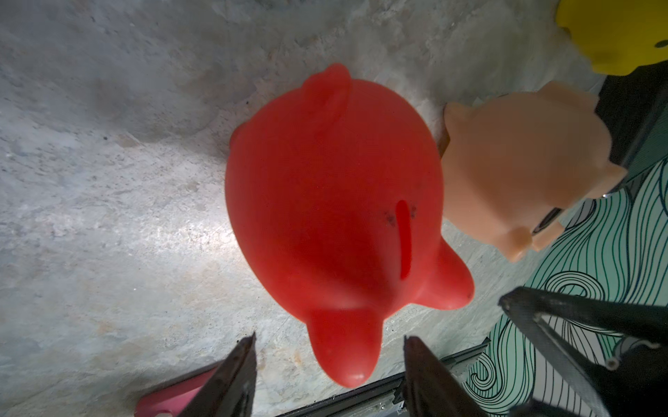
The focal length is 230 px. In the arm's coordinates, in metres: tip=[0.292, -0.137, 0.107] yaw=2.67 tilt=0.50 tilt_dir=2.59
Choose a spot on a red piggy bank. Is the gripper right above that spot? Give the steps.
Red piggy bank: at (335, 177)
Going straight down, the gripper lands at: (329, 344)
Error right in the picture ~ 0.010 m
Error up in the picture ~ 0.061 m
Picture right, in the arm's axes = (cos(yaw), sin(yaw)) = (cos(2.67), sin(2.67)) = (-0.891, 0.454)
Picture up, in the arm's axes = (-sin(yaw), cos(yaw)) = (-0.454, -0.891)
Move = error right * picture right + error up * picture up = 0.010 * (-0.891, 0.454) + 0.061 * (-0.454, -0.891) = (-0.037, -0.050) m
Goal = tip + move = (0.292, -0.137) + (-0.037, -0.050) = (0.255, -0.187) m
Length of the move = sqrt((-0.037)**2 + (-0.050)**2) = 0.062 m
Lined up (within 0.02 m)? 0.062 >= 0.02, so no
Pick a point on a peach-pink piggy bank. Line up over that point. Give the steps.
Peach-pink piggy bank: at (527, 154)
Going straight down, the gripper lands at: (329, 344)
Error right in the picture ~ 0.158 m
Error up in the picture ~ 0.047 m
Picture right, in the arm's axes = (cos(yaw), sin(yaw)) = (cos(2.67), sin(2.67)) = (-0.891, 0.454)
Picture up, in the arm's axes = (-sin(yaw), cos(yaw)) = (-0.454, -0.891)
Move = error right * picture right + error up * picture up = 0.158 * (-0.891, 0.454) + 0.047 * (-0.454, -0.891) = (-0.162, 0.030) m
Goal = tip + move = (0.292, -0.137) + (-0.162, 0.030) = (0.130, -0.107) m
Length of the move = sqrt((-0.162)**2 + 0.030**2) = 0.165 m
Lined up to begin with (within 0.02 m)? 0.165 >= 0.02, so no
